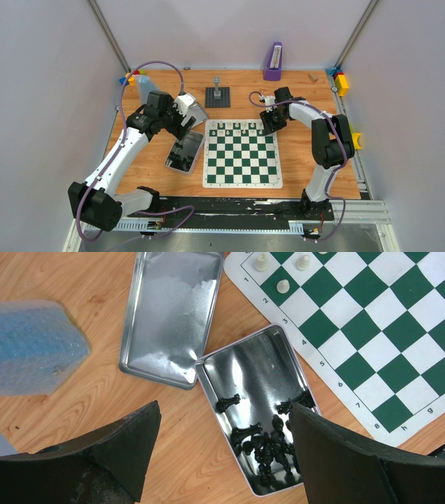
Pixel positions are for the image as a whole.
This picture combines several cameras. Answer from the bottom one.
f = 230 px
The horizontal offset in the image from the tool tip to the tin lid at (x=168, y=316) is 0.08 m to the left.
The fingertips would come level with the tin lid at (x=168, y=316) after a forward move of 0.19 m.
